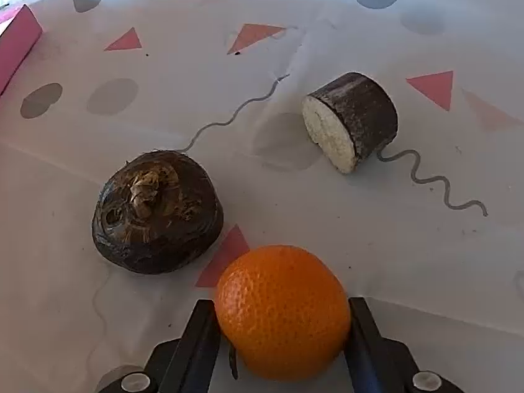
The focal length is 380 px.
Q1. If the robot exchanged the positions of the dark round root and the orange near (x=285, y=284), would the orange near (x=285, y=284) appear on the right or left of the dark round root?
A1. Left

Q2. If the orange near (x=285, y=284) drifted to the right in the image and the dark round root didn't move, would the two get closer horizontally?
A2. No

